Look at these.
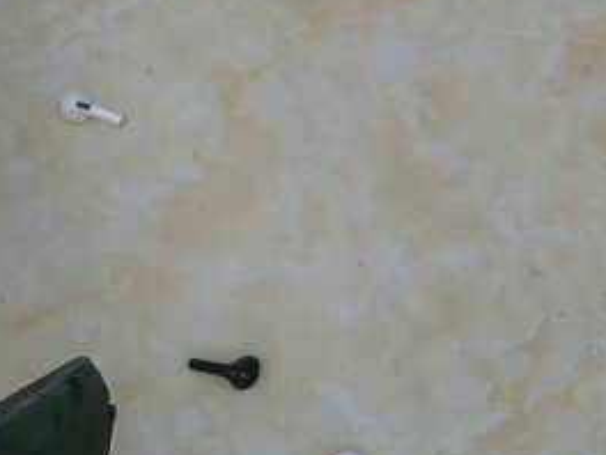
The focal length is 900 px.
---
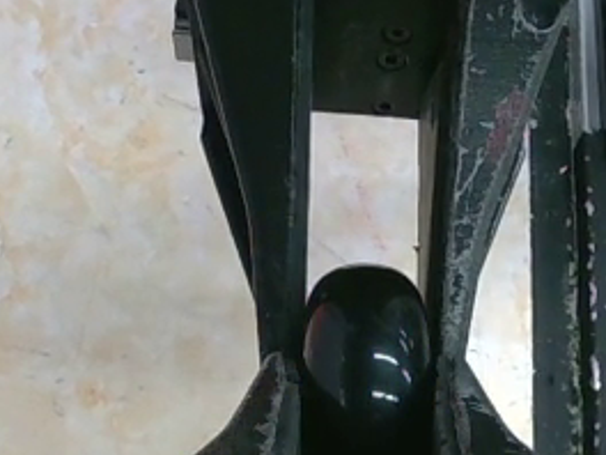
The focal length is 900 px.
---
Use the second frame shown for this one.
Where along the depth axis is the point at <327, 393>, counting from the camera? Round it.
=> 13 cm
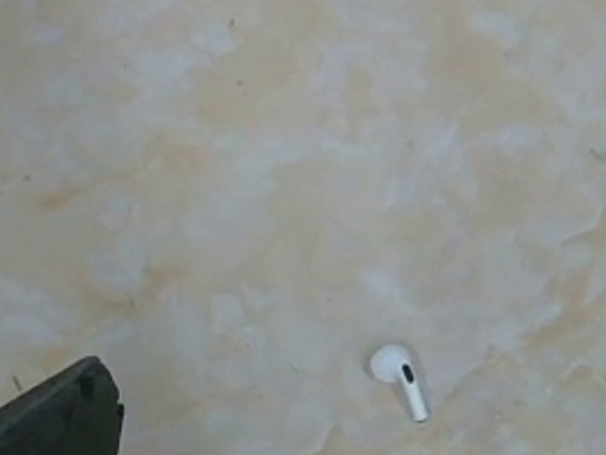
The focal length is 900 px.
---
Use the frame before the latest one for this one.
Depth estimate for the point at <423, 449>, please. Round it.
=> 13 cm
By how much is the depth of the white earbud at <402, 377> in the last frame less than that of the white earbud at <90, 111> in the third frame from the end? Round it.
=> 12 cm
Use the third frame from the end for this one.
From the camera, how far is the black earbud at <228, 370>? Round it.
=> 40 cm
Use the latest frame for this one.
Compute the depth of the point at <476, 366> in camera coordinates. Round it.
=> 36 cm
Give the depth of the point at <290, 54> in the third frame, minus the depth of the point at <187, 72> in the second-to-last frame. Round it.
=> -7 cm
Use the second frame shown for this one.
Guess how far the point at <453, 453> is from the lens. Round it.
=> 11 cm
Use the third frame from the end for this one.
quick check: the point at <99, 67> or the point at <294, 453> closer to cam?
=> The point at <294, 453>
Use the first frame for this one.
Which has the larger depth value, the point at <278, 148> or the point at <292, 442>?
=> The point at <278, 148>
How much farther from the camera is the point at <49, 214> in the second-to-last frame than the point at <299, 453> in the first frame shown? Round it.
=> 6 cm
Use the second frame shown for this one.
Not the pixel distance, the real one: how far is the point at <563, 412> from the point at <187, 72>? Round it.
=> 26 cm
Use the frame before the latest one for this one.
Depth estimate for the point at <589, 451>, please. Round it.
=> 42 cm
